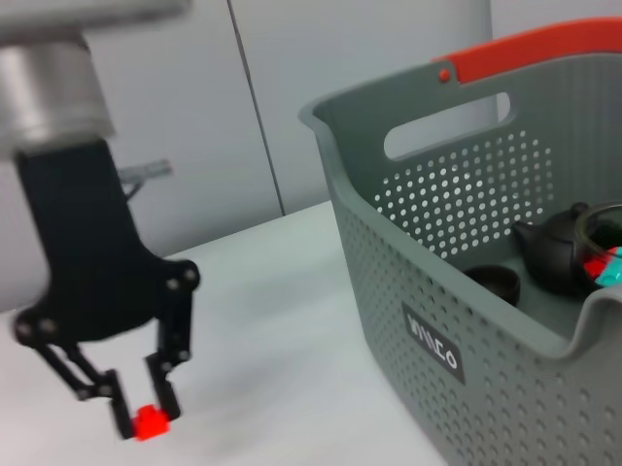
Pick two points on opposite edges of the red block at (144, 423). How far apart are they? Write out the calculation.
Actual size ~ 2.0 cm
Edge pixels: (133, 427), (166, 416)
Size in pixels = sqrt((166 - 133)**2 + (427 - 416)**2) = 35 px
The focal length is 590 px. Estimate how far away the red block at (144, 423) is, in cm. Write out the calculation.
Distance from the camera = focal length * actual size / size in pixels = 590 * 2.0 / 35 = 33.7 cm
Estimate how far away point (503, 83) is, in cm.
45.5
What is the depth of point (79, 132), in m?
0.30
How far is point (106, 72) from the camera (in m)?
0.61
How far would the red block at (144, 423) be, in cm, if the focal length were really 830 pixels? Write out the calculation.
Distance from the camera = focal length * actual size / size in pixels = 830 * 2.0 / 35 = 47.4 cm
